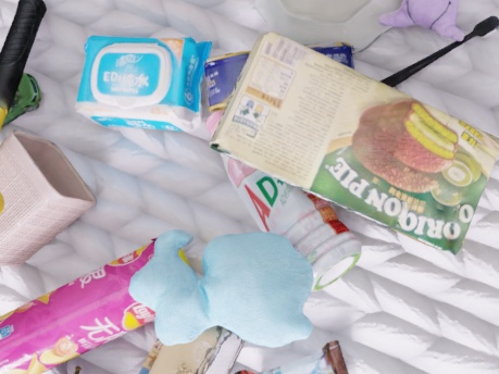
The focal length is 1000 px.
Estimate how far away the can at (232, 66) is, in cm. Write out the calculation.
Edges: (202, 96), (351, 47)
Physical span ~ 15.0 cm
Span in the image = sqrt((351 - 202)**2 + (96 - 47)**2) = 157 px
Distance = focal length * physical span / span in the image = 1000 * 15.0 / 157 = 95.5 cm
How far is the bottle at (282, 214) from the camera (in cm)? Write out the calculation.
Edges: (225, 155), (337, 280)
Physical span ~ 16.1 cm
Span in the image = sqrt((337 - 225)**2 + (280 - 155)**2) = 168 px
Distance = focal length * physical span / span in the image = 1000 * 16.1 / 168 = 95.8 cm
